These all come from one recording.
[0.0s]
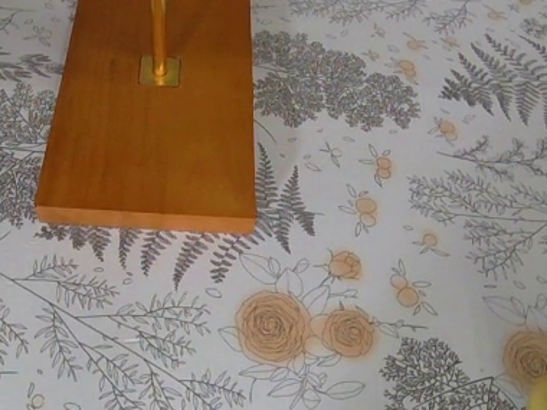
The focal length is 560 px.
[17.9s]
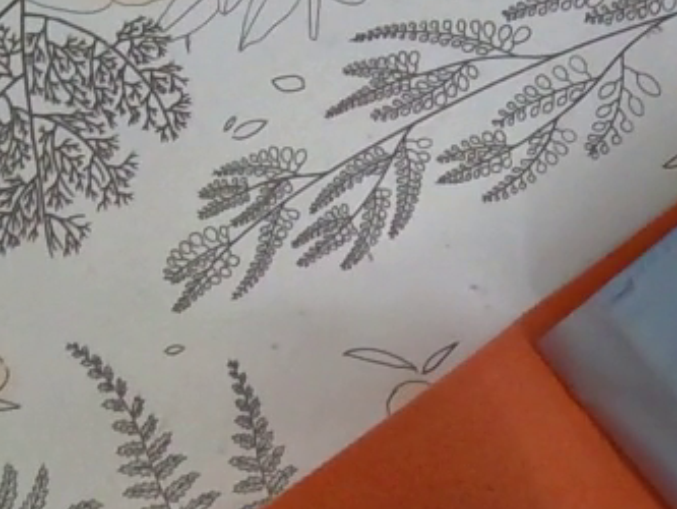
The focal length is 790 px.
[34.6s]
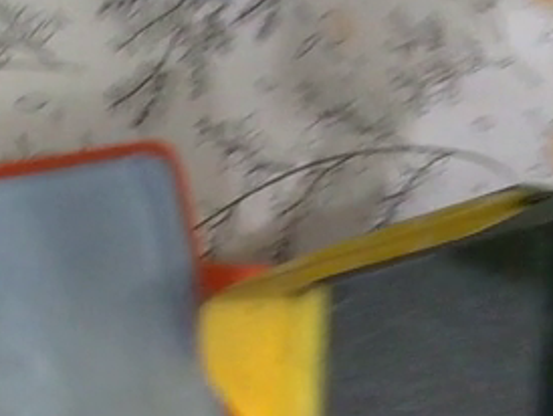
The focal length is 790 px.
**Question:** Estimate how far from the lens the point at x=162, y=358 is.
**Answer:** About 0.161 m.

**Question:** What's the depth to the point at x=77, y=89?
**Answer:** I'd estimate 0.169 m.

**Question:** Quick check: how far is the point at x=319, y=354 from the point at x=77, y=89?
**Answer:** ~0.082 m

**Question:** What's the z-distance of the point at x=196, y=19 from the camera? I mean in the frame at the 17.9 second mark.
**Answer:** Its depth is about 0.144 m.

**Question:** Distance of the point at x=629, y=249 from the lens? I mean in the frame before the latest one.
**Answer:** 0.126 m from the camera.

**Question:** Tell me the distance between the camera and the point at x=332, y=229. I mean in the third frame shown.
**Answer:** It's 0.206 m away.

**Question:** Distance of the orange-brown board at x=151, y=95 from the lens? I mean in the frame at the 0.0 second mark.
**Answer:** Roughly 0.344 m.

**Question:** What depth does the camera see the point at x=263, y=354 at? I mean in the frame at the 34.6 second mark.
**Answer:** Close to 0.135 m.

